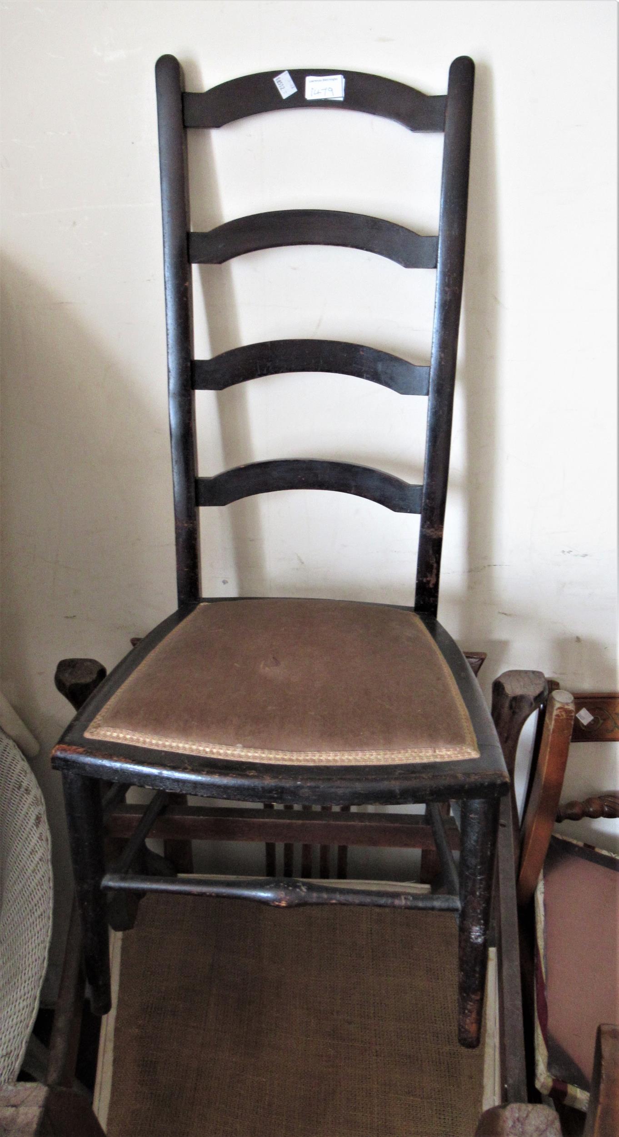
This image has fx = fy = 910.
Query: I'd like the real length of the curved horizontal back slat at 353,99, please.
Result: Around 285 millimetres.
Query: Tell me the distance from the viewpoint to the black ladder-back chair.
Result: Around 997 millimetres.
